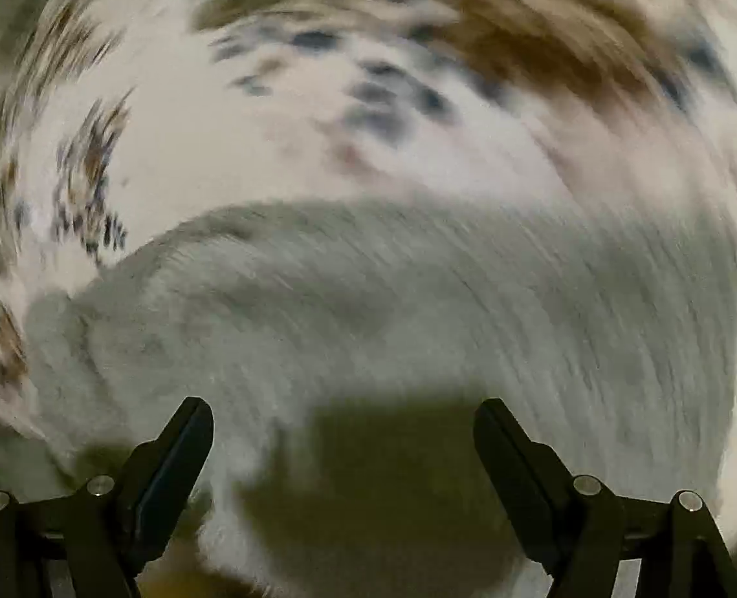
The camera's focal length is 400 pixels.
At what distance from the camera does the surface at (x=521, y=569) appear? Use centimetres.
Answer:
16.4 centimetres.
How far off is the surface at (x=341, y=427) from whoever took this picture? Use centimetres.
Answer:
20.2 centimetres.
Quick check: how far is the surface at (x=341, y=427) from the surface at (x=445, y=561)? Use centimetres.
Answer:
9.4 centimetres.
